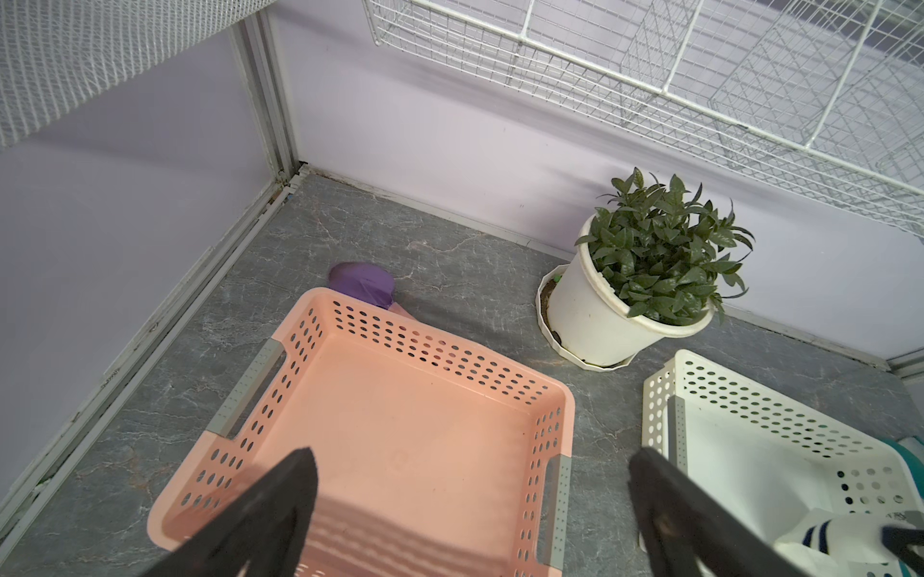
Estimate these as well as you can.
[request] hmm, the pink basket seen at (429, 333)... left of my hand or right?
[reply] left
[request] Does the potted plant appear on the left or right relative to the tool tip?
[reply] right
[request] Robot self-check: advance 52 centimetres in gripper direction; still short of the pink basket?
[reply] nope
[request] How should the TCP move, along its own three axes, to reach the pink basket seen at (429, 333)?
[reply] left by 3.9 centimetres, down by 11.2 centimetres, forward by 22.4 centimetres
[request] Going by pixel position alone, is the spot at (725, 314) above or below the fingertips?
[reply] above
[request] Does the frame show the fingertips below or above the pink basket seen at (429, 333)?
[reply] below
